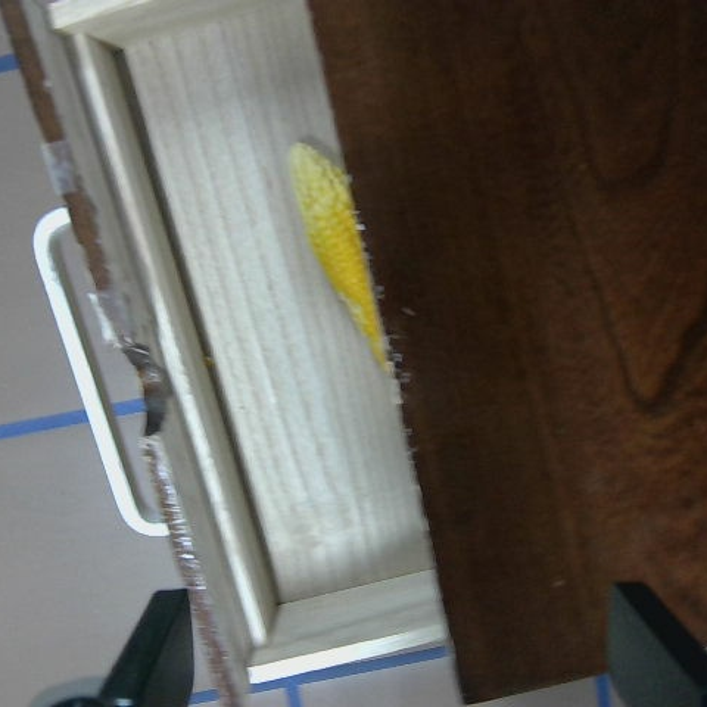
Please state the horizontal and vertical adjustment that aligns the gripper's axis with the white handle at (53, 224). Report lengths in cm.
14.6 to the left, then 10.0 up
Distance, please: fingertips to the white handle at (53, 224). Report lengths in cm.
24.2
